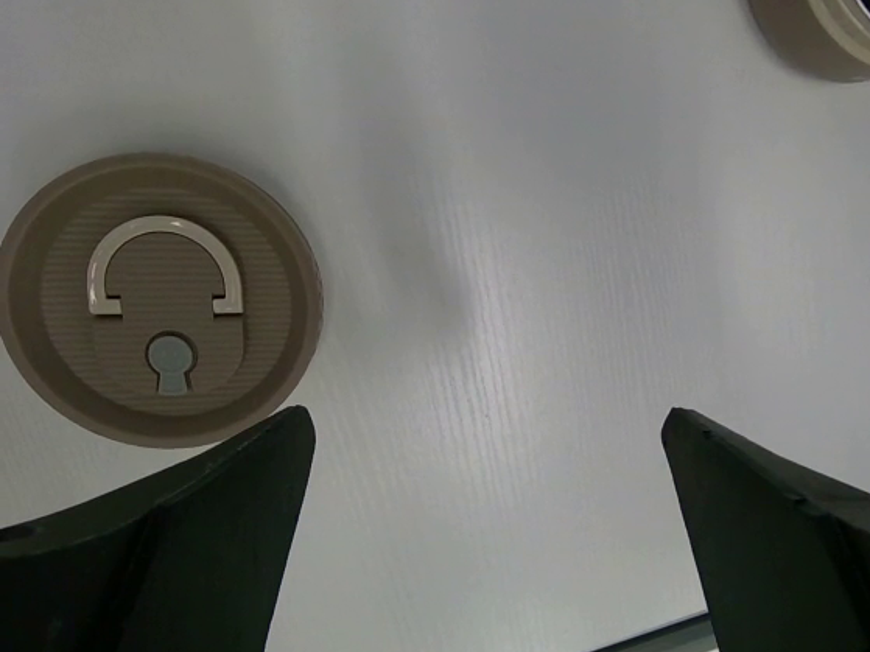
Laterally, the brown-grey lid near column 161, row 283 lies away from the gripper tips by 5.1 in to the left.
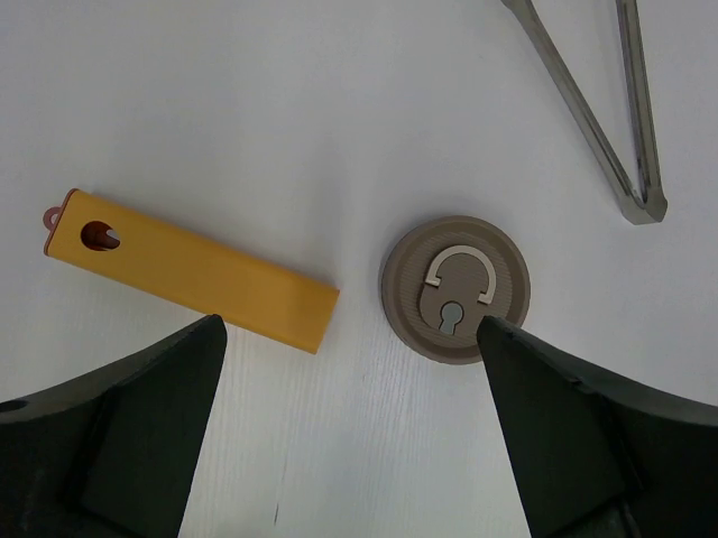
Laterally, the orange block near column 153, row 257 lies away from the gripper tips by 5.6 in to the left.
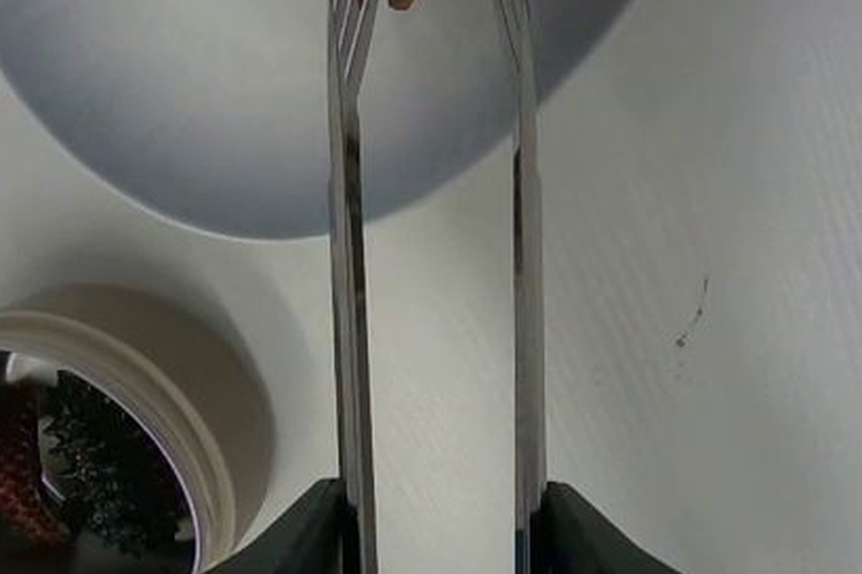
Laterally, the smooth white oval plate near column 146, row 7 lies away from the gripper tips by 3.3 in to the left.
